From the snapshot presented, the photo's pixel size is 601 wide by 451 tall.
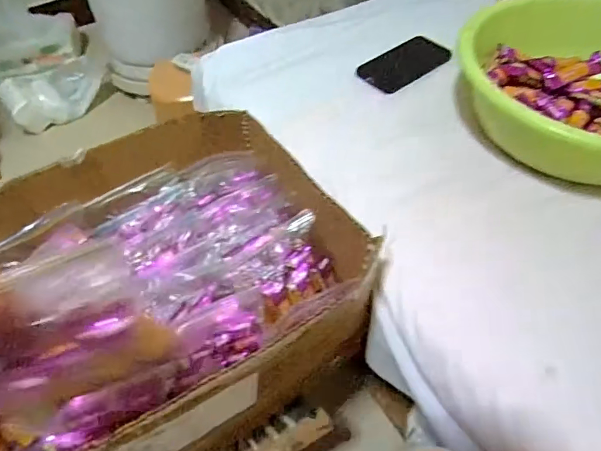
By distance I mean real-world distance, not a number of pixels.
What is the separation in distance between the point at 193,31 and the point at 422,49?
1.019 metres

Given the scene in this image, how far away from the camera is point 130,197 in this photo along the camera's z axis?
0.558m

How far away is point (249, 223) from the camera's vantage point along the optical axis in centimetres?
54.1

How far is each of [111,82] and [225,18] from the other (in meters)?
0.439

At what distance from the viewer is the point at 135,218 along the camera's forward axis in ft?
1.800

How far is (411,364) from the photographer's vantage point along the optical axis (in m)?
0.475

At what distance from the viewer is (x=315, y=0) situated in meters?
1.383

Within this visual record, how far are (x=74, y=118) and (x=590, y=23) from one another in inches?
56.92

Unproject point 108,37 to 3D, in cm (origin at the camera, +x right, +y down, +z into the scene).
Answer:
(-61.9, -60.5, 143.5)

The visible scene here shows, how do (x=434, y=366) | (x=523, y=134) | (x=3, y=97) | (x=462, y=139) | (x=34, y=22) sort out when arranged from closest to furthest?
(x=434, y=366) → (x=523, y=134) → (x=462, y=139) → (x=3, y=97) → (x=34, y=22)

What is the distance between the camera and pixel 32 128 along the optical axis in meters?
1.433

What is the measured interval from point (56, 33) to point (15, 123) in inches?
18.92

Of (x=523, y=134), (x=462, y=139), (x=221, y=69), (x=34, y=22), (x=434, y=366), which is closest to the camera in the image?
(x=434, y=366)

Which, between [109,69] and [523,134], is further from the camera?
[109,69]

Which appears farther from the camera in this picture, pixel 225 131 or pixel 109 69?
pixel 109 69

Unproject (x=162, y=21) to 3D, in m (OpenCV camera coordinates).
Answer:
(-0.448, -0.662, 1.443)

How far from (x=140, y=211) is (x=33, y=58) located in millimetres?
1463

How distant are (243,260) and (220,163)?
13.5cm

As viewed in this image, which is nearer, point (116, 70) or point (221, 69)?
point (221, 69)

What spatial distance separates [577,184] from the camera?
56.9 centimetres

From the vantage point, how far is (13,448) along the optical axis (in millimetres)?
444

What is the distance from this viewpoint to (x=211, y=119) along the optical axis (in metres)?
0.535

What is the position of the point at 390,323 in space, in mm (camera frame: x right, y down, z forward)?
(98, 106, 481)
